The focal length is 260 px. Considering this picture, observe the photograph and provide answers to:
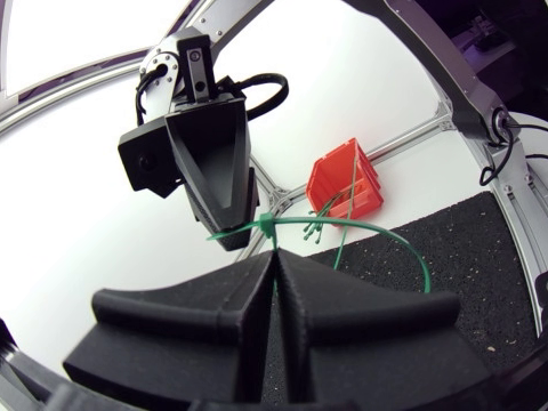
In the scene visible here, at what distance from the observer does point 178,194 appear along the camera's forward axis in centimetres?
75.0

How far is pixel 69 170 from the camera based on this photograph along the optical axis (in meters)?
0.51

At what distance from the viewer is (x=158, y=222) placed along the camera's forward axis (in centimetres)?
67.4

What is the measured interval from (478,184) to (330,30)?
22.29 inches

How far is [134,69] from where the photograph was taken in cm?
71.3

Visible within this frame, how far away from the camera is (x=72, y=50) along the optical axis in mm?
435

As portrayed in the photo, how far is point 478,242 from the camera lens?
0.914 ft

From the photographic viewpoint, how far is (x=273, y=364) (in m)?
0.37

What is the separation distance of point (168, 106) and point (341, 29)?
63.9 centimetres

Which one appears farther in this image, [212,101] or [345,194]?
[345,194]

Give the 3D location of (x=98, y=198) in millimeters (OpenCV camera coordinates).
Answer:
(-454, -11, 562)

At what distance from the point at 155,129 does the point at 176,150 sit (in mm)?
52

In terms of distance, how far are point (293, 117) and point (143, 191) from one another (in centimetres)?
53.1

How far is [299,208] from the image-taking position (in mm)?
910

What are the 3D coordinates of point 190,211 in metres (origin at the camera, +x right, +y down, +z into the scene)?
(-0.256, 0.021, 0.763)

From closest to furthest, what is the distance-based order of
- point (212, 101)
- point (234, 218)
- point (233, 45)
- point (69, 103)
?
point (234, 218) → point (212, 101) → point (69, 103) → point (233, 45)

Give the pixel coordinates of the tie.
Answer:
(378, 226)

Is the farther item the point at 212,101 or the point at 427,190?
the point at 427,190
